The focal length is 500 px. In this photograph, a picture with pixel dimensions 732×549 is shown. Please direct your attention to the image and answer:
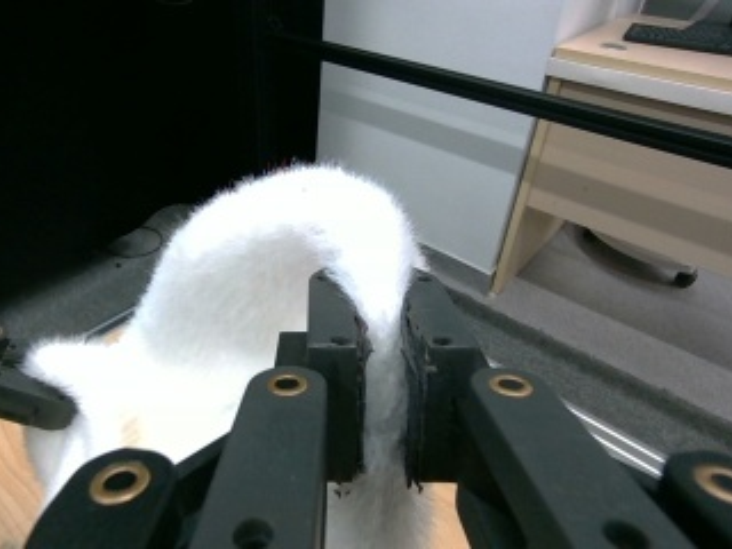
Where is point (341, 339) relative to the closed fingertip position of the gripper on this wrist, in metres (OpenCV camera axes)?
(-0.004, 0.004, -0.031)

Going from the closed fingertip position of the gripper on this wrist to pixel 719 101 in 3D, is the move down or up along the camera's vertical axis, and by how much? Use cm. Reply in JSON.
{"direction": "up", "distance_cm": 34.1}

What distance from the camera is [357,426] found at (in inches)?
3.27

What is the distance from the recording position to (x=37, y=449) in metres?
0.21

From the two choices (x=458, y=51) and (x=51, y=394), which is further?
(x=458, y=51)

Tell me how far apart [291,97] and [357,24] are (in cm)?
30.7

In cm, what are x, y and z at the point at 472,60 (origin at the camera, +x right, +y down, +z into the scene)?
(26.6, -53.9, 127.2)

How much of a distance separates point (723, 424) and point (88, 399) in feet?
4.79

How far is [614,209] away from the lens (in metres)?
1.27

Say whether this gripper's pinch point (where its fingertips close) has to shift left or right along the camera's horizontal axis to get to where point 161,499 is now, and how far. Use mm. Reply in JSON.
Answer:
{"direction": "left", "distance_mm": 22}

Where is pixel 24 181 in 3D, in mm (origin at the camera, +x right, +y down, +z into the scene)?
(-889, -241, 1222)

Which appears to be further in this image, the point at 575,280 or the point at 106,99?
the point at 575,280

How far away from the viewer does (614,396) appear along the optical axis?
50.93 inches

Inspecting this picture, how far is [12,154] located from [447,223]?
3.960ft

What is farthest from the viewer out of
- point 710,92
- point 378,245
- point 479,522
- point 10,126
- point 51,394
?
point 10,126

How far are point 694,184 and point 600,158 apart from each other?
7.85 inches

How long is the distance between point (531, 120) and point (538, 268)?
60.5 centimetres

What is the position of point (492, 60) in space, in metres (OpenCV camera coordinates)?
(0.309, -0.525, 1.242)

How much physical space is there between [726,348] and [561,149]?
752mm

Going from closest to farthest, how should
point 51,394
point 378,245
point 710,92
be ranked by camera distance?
point 378,245, point 51,394, point 710,92

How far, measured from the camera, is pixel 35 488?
1.295 feet

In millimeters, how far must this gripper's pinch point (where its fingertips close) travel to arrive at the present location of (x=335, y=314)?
24

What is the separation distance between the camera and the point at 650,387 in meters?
1.33

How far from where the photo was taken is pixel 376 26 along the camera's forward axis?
1388 mm

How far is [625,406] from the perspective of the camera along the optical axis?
1.27 meters

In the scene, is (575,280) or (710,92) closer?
(710,92)

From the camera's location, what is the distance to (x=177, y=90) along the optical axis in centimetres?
144.1
